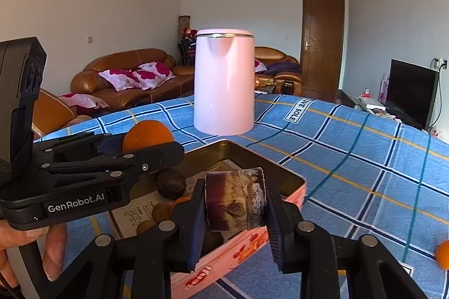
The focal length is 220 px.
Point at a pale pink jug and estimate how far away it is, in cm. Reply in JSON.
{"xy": [224, 67], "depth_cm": 40.1}
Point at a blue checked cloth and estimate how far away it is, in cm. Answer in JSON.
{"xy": [378, 176], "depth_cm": 30.0}
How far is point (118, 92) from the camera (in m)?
1.96
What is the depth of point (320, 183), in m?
0.29
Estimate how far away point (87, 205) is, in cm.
8.9
